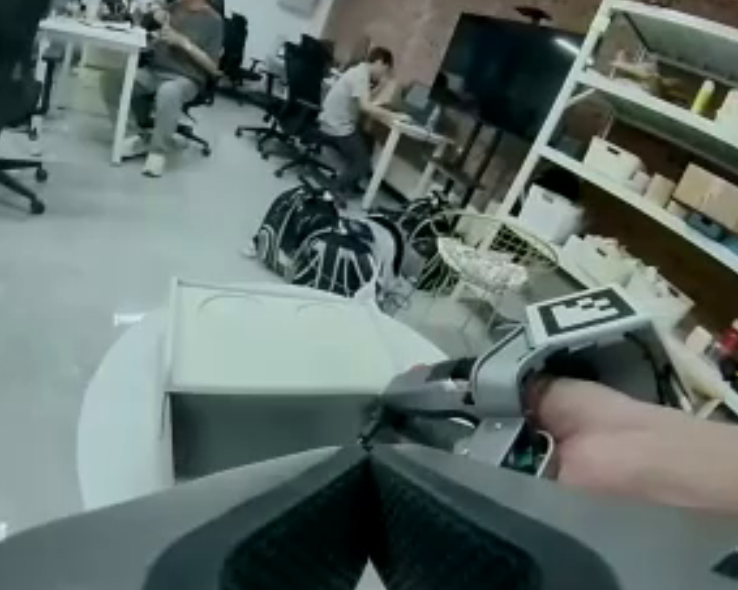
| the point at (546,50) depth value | 1.9 m. |
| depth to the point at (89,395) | 0.3 m. |
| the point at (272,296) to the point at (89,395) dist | 0.2 m. |
